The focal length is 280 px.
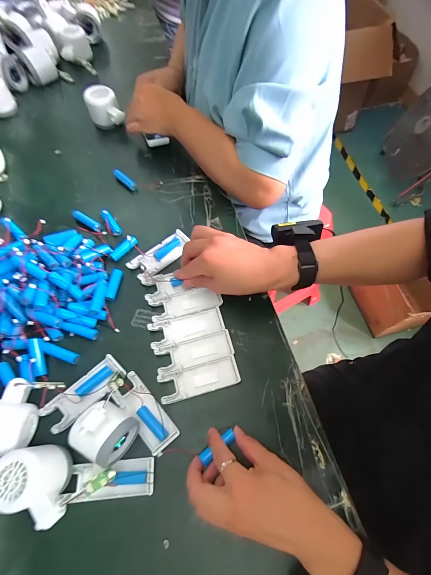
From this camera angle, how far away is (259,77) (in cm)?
41.0

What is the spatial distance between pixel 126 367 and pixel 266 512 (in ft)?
0.80

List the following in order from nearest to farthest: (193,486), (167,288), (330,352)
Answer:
(193,486) < (167,288) < (330,352)

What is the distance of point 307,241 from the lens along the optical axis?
0.39 meters

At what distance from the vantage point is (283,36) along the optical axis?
1.271 ft

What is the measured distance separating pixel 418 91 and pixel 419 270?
2497 millimetres

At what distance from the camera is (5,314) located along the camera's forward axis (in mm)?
415

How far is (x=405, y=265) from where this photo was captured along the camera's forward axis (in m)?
0.35

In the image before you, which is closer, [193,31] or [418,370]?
[418,370]

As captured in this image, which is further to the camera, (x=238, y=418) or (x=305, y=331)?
(x=305, y=331)

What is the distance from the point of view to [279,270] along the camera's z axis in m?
0.36

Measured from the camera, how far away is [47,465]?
29.5 cm

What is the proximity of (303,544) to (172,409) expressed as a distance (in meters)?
0.20

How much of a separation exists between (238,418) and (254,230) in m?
0.46

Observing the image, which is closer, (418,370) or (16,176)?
(418,370)

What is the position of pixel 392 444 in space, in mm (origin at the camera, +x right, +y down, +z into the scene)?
(213, 191, 298)

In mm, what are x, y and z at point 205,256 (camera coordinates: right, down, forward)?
(-10, -33, 376)

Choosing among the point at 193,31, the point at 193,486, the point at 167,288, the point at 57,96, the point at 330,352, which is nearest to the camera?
the point at 193,486

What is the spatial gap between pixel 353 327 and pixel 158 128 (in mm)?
1085

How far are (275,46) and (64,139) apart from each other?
0.48 metres

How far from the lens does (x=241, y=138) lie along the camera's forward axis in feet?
1.49

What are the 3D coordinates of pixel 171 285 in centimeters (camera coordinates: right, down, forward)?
(-6.4, 0.5, 45.1)

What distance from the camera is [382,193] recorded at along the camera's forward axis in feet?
5.46
